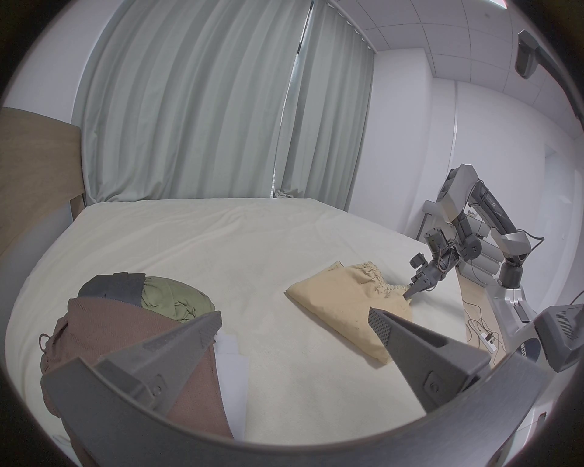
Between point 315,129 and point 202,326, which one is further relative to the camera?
point 315,129

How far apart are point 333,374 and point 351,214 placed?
1310mm

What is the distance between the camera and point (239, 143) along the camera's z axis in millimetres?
1053

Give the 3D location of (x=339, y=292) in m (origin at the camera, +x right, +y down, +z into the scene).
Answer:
(0.110, 0.134, 0.342)

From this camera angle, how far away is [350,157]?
1904mm

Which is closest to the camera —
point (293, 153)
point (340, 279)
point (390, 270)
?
point (340, 279)

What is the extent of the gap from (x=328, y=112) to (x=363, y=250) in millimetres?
1565

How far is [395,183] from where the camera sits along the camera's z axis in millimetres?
1790

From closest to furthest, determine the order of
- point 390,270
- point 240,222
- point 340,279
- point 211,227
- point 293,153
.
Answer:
point 340,279
point 390,270
point 211,227
point 240,222
point 293,153

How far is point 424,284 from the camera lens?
0.31 metres

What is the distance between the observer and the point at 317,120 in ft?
4.45

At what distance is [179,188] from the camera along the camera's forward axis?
0.91 meters

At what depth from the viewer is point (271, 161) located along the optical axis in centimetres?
129.6

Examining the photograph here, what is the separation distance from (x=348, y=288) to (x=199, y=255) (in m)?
0.40

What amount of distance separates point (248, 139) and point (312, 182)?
0.91m

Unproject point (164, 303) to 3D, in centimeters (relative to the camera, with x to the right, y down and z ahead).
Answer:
(-20.8, 11.4, 20.1)

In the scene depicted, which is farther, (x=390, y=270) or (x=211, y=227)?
(x=211, y=227)

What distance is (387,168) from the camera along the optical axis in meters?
1.81

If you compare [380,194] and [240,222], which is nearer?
[240,222]

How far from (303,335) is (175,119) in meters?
1.25

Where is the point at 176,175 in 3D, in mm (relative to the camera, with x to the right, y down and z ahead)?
(-773, -392, 877)

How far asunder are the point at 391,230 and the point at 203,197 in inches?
57.14

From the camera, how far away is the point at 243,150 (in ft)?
3.60
